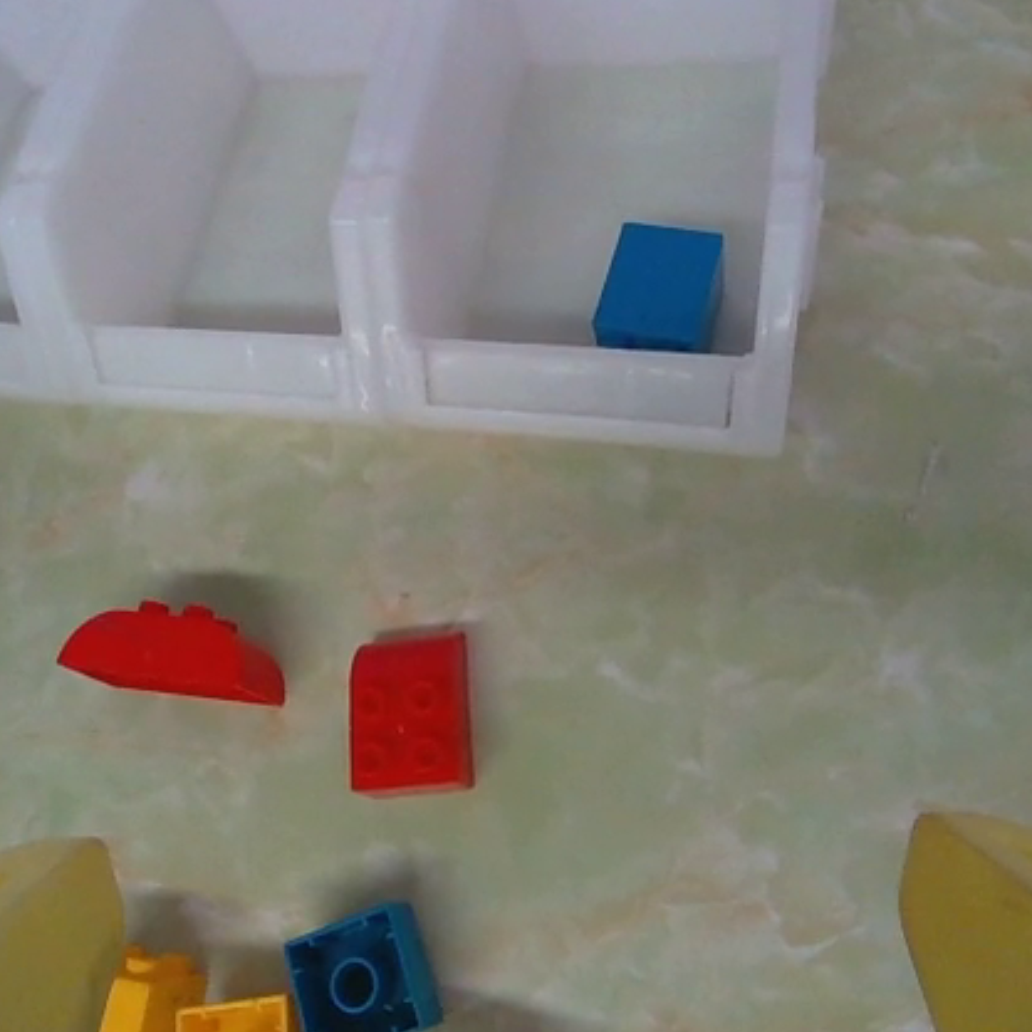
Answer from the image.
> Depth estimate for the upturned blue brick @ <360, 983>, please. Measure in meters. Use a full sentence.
The upturned blue brick @ <360, 983> has a depth from the camera of 0.257 m.
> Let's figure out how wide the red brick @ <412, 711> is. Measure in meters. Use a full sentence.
Measured across, the red brick @ <412, 711> comes to 0.035 m.
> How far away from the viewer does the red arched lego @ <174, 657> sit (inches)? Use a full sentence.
The range from the camera to the red arched lego @ <174, 657> is 11.3 in.
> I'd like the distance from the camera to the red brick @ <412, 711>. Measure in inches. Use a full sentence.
The range from the camera to the red brick @ <412, 711> is 10.8 in.
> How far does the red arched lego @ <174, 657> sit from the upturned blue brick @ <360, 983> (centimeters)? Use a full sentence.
The direct distance between the upturned blue brick @ <360, 983> and the red arched lego @ <174, 657> works out to 10.7 cm.
